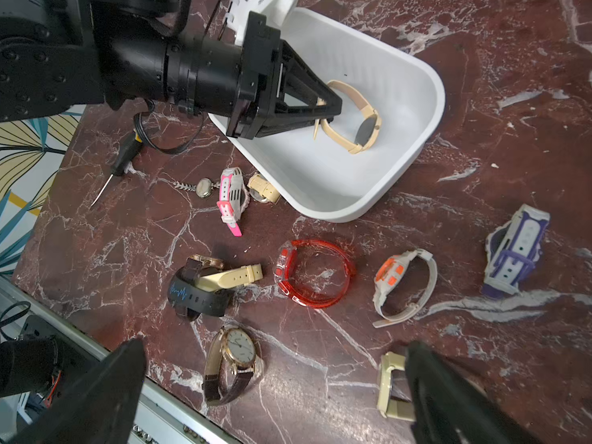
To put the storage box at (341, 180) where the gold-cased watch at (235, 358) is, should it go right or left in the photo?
left
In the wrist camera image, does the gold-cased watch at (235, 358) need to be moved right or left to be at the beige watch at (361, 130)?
right
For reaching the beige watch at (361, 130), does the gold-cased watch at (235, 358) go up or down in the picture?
up
